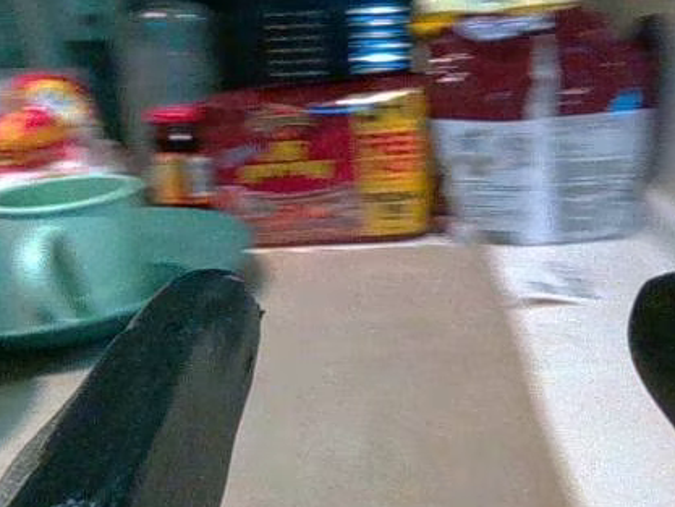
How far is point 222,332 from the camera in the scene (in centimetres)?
8.6

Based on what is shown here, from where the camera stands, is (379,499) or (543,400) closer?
(379,499)

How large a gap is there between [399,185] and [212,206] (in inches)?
5.74

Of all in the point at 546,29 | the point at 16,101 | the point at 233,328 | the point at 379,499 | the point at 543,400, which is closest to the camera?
the point at 233,328

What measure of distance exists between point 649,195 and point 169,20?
0.432m

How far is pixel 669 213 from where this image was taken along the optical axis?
1.374ft

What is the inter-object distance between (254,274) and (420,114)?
165 millimetres

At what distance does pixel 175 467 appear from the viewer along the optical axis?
0.069 metres

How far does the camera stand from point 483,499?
22.6 centimetres

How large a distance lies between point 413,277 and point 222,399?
34.7 cm

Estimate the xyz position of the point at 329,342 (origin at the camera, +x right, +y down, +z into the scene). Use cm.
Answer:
(-0.4, 4.7, 35.3)

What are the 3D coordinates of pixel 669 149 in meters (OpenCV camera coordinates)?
(0.225, -0.070, 0.425)

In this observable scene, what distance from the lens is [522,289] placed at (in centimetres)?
39.3

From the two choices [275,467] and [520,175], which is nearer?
[275,467]

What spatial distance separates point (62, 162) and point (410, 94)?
27.9 centimetres

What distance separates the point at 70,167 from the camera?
53.6 centimetres

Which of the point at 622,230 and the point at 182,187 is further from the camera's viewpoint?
the point at 182,187

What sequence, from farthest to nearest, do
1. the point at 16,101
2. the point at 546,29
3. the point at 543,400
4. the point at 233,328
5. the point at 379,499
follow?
the point at 16,101 > the point at 546,29 > the point at 543,400 > the point at 379,499 > the point at 233,328

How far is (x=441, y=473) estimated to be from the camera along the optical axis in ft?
0.791

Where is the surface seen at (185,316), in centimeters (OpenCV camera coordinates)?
(-1.9, 0.8, 8.3)

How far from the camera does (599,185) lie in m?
0.445

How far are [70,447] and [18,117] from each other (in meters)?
0.524

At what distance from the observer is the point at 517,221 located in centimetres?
45.9
